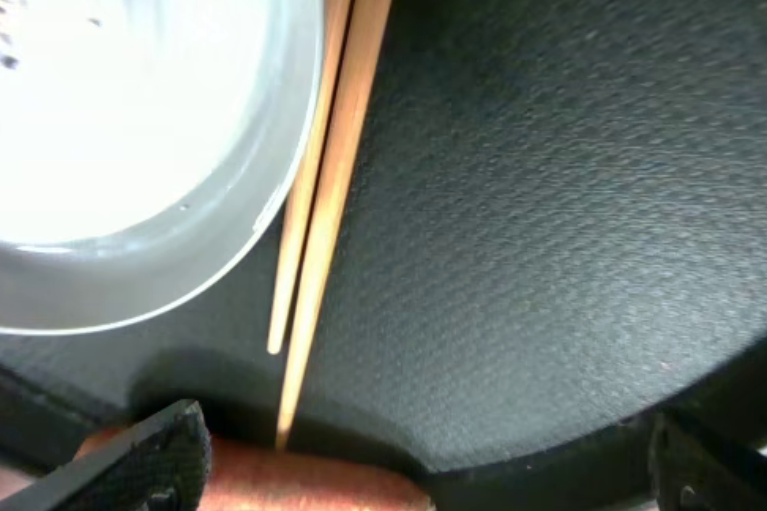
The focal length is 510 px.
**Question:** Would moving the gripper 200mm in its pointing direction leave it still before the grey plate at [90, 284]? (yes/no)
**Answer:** no

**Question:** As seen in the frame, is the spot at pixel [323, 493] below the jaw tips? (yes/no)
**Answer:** yes

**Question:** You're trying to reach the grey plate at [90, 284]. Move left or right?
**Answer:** left

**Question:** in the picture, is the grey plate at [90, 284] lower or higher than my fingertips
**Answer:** higher

